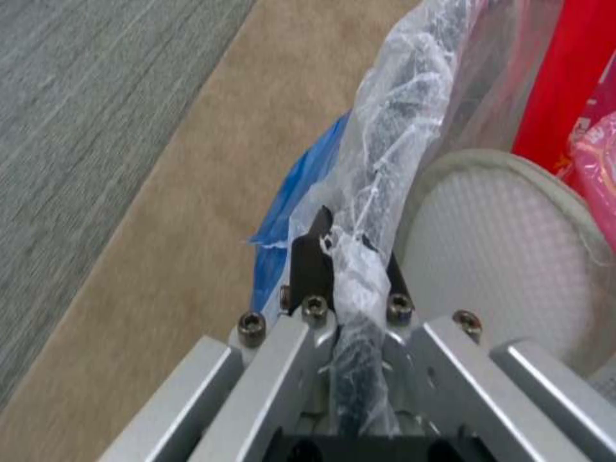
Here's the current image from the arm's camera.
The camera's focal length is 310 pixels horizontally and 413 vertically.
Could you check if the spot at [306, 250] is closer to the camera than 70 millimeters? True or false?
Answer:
False
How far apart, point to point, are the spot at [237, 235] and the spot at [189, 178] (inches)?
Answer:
4.1 inches
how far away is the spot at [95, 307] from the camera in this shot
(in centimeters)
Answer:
38.4 centimeters
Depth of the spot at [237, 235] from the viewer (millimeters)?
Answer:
468 millimeters
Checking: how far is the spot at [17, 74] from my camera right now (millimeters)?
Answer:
494 millimeters
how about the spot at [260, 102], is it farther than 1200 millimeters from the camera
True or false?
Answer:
False
